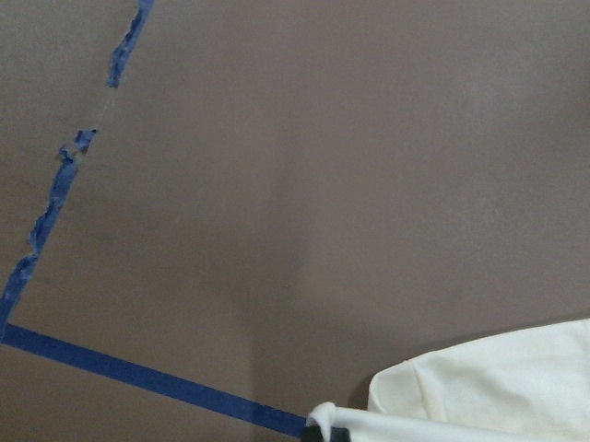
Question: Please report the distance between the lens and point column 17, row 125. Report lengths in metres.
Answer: In this image, the depth of point column 17, row 125 is roughly 0.24 metres.

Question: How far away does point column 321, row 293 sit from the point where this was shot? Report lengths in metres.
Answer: Looking through the camera, point column 321, row 293 is about 0.23 metres away.

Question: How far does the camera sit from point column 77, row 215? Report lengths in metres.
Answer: From the lens, point column 77, row 215 is about 0.23 metres away.

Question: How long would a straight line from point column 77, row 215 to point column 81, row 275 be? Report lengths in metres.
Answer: Taking depth into account, point column 77, row 215 and point column 81, row 275 are 0.03 metres apart.

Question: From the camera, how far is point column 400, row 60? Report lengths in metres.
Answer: The camera is separated from point column 400, row 60 by 0.27 metres.

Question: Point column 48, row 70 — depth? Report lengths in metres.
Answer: Point column 48, row 70 has a depth from the camera of 0.25 metres.

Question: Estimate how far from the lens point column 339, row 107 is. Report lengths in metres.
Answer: In camera coordinates, point column 339, row 107 has a depth of 0.25 metres.

